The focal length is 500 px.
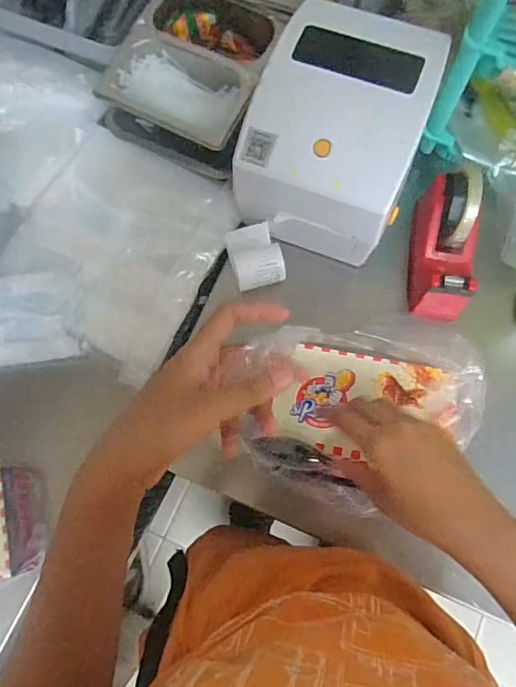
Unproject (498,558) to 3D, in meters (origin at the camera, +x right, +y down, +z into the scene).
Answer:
(0.158, 0.141, 0.328)

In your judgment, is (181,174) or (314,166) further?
(181,174)

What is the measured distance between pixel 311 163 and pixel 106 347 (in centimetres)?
30.5

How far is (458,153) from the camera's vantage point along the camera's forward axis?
1.993 feet

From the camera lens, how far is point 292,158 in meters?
0.498

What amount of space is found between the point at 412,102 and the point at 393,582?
0.437 metres

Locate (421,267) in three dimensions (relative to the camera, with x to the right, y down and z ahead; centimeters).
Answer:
(19.5, -9.1, 59.6)

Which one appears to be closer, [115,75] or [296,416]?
[296,416]

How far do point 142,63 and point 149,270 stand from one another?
10.08 inches

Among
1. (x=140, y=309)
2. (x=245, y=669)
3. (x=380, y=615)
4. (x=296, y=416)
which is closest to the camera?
(x=245, y=669)

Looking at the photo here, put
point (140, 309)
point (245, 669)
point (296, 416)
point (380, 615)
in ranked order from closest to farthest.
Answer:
1. point (245, 669)
2. point (380, 615)
3. point (296, 416)
4. point (140, 309)

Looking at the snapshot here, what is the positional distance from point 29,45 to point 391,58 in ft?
1.603

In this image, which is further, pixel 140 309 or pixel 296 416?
pixel 140 309

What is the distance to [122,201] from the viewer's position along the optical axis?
631 mm

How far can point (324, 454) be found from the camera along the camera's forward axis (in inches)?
17.96

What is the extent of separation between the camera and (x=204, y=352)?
0.324 meters

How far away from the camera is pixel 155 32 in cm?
60.0

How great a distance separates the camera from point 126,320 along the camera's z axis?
58.9 centimetres

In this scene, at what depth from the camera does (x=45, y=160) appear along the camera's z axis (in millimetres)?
629

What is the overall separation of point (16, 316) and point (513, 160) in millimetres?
619

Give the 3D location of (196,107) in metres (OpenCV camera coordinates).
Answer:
(-0.074, -0.282, 0.598)

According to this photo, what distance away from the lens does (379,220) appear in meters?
0.500

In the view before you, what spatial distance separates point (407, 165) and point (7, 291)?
464 mm
